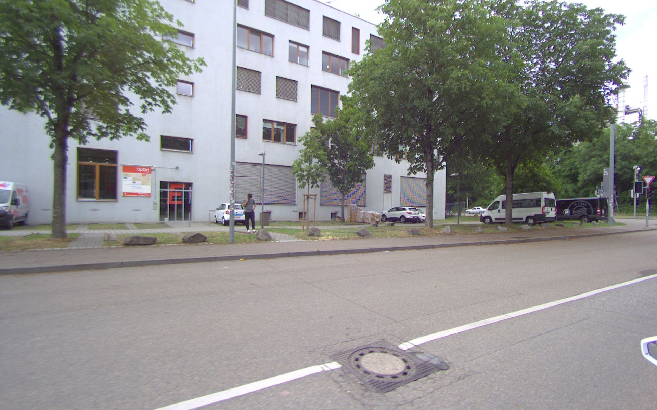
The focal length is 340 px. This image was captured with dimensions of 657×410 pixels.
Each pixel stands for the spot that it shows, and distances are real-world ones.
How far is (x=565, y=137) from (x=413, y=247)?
1671 cm

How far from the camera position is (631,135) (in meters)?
53.8

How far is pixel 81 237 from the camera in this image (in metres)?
10.2

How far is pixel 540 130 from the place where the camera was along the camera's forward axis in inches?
752

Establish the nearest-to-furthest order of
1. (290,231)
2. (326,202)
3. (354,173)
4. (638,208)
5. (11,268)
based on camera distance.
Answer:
(11,268)
(290,231)
(354,173)
(326,202)
(638,208)

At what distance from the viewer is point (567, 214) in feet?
103

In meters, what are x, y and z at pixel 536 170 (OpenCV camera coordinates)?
(17.57, -3.08, 28.85)

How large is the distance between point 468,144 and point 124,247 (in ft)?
63.2

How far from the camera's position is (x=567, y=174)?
196 feet

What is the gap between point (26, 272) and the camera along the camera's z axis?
6.41 m

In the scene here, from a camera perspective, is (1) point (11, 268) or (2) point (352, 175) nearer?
(1) point (11, 268)

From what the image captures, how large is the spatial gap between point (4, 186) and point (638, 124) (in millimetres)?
75920

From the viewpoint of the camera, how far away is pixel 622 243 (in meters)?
14.7

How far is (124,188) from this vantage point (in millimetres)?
23907

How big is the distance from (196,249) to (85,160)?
19.3m

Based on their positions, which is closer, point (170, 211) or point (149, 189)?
point (149, 189)

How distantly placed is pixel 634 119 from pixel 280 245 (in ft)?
224

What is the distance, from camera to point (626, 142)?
49478 millimetres

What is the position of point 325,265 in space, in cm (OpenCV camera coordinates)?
(-12, 132, 793)

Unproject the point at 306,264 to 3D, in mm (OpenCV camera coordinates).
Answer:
(-591, 1312, 8101)

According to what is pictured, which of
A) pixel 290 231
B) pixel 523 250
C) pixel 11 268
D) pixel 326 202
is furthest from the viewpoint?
pixel 326 202

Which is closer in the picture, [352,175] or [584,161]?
[352,175]

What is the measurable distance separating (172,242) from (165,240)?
0.46m
